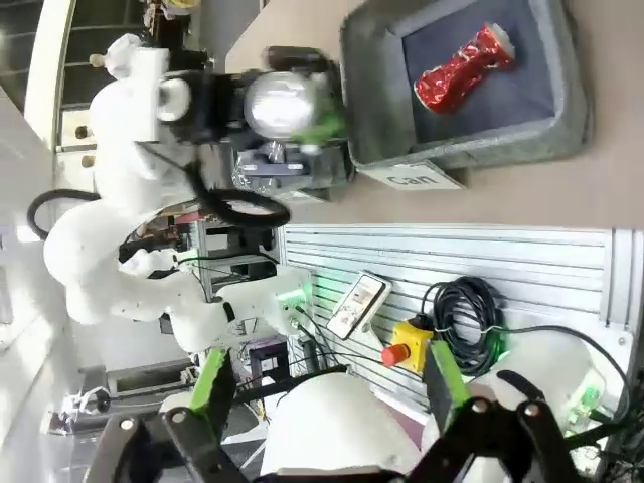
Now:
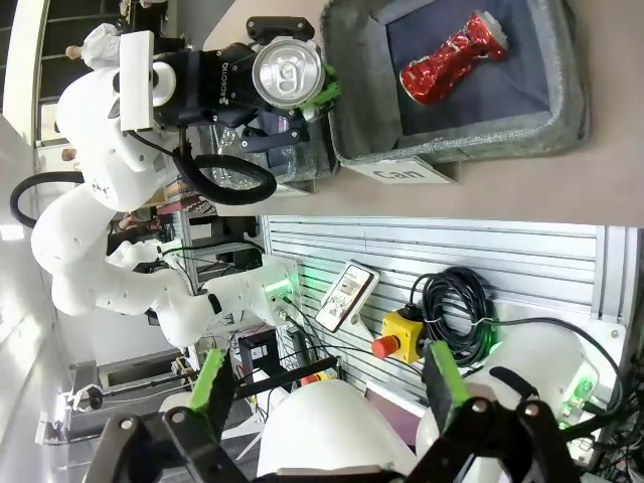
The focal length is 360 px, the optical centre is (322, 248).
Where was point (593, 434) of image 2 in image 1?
[599, 442]
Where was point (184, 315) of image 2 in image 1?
[197, 321]
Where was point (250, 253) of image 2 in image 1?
[264, 265]
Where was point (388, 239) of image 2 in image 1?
[402, 250]
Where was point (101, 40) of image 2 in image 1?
[124, 50]
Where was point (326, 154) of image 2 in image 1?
[343, 162]
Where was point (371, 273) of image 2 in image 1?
[384, 282]
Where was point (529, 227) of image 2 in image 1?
[539, 236]
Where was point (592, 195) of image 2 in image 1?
[596, 198]
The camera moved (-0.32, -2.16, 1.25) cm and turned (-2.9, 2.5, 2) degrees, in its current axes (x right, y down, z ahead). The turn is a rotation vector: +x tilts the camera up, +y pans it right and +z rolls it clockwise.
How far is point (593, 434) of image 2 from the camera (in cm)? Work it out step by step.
Match in image 1: (599, 442)
Lens distortion: too large to triangulate
Estimated depth: about 33.2 cm
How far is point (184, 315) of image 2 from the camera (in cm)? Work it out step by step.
Match in image 1: (197, 321)
Lens distortion: too large to triangulate
Estimated depth: about 90.1 cm
